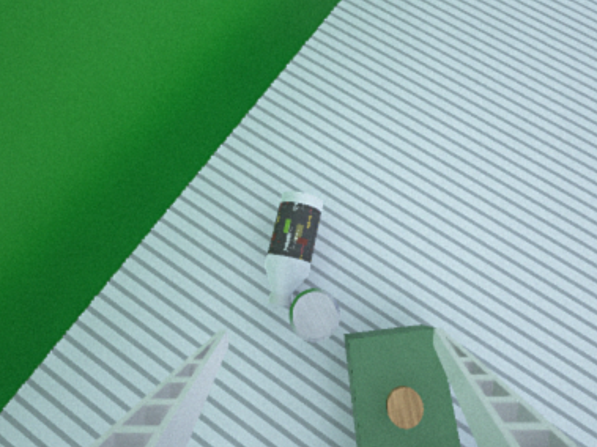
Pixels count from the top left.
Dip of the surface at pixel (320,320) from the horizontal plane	0 deg
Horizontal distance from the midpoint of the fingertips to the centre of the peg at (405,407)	135 mm
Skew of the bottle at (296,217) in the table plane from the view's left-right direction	78 deg
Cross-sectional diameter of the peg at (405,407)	40 mm
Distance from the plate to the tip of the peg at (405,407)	9 mm
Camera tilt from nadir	13 deg
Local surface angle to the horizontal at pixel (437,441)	0 deg
